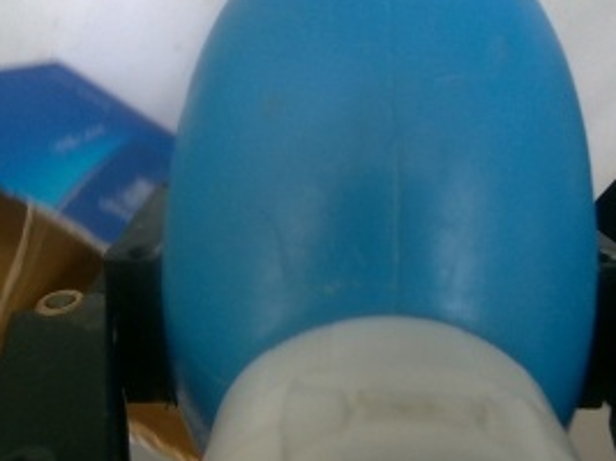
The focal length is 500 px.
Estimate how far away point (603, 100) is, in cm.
33.2
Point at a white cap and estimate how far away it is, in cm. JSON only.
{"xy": [386, 393], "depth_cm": 5.1}
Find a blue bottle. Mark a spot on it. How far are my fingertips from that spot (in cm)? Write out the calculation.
Where the fingertips would meet: at (338, 224), depth ~ 11.4 cm
Blue bottle: at (381, 215), depth ~ 6.4 cm
Forward = object depth - fingertip depth = 6.4 - 11.4 = -5.0 cm
Right of the fingertips ~ 0.1 cm
Down from the fingertips ~ -0.4 cm
Straight-line distance = sqrt(forward**2 + right**2 + down**2) = sqrt((-5.0)**2 + 0.1**2 + (-0.4)**2) = 5.0 cm
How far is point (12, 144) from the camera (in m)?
0.247
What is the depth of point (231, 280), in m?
0.067
